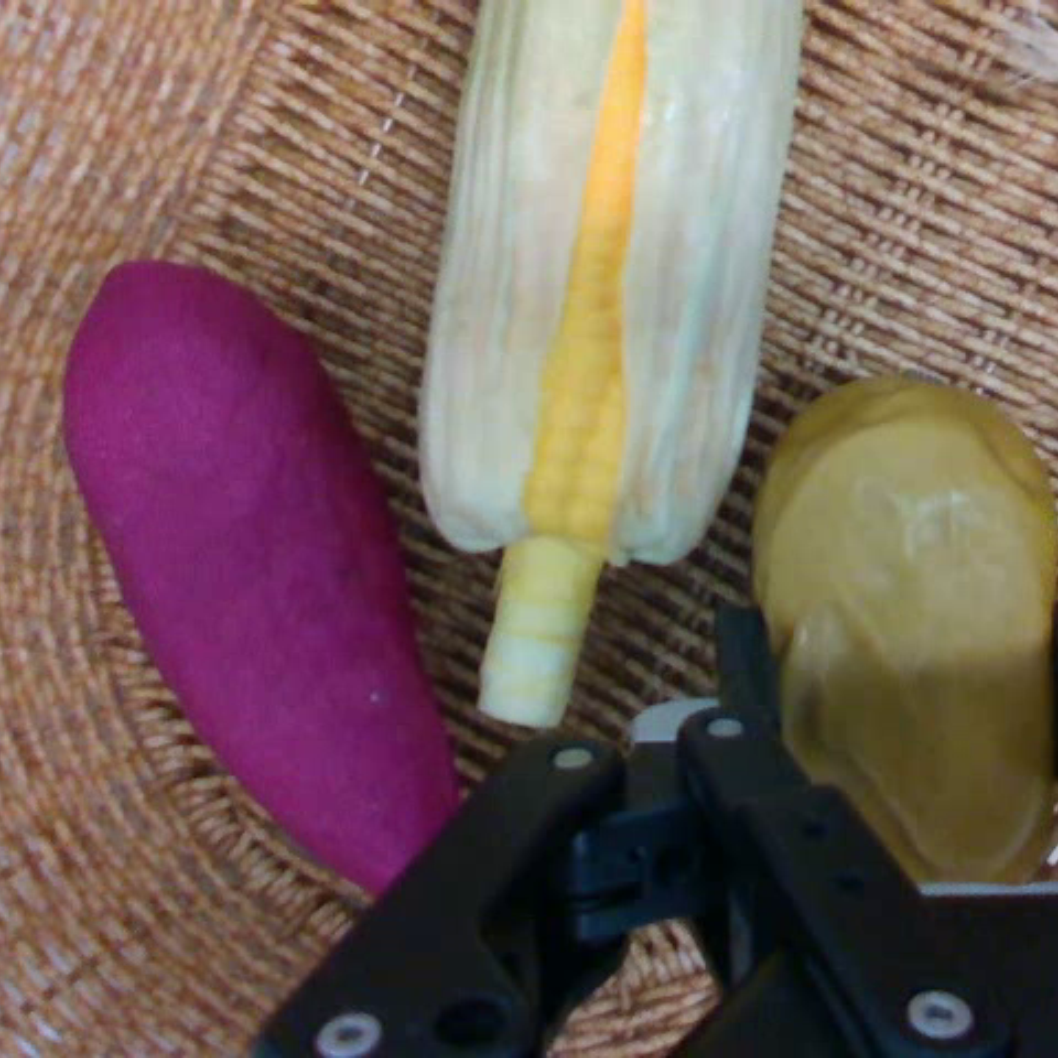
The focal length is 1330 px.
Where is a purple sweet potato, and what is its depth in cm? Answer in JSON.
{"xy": [230, 486], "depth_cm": 21.4}
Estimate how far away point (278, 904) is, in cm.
25.9
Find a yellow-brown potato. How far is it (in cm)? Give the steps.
Location: (904, 534)
Opposite edges: (770, 630), (1050, 630)
Span in pixels = 1050 - 770 = 280 px
True span ≈ 3.9 cm
Depth = focal length * true span / span in pixels = 1330 * 3.9 / 280 = 18.5 cm
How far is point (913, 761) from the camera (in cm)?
18.1
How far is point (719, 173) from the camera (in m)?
0.200
